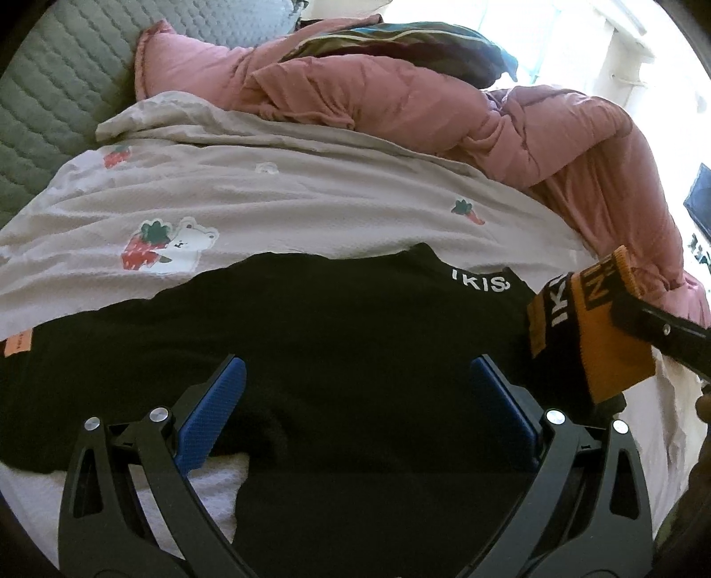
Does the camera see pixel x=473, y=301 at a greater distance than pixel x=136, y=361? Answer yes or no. Yes.
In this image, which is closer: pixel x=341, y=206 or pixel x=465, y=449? Pixel x=465, y=449 is closest.
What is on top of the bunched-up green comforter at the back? The comforter is pink, not green; a dark striped cloth item is on it.
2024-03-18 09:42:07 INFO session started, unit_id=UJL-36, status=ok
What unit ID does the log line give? The log line gives the unit ID as UJL-36.
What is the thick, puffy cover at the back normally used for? Keeping warm while sleeping
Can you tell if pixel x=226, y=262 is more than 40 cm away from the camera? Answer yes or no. No.
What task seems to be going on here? A black long-sleeved garment seems to be getting folded.
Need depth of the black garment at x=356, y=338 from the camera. The camera is 19.9 cm from the black garment at x=356, y=338.
